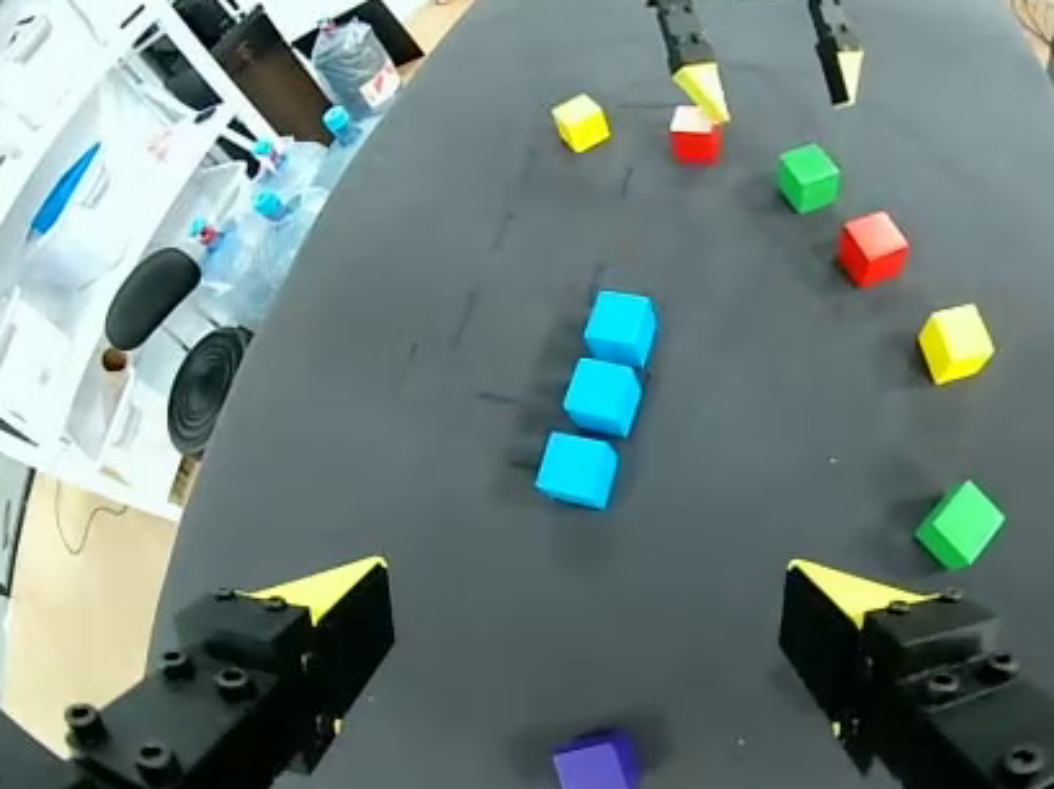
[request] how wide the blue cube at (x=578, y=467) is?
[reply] 0.035 meters
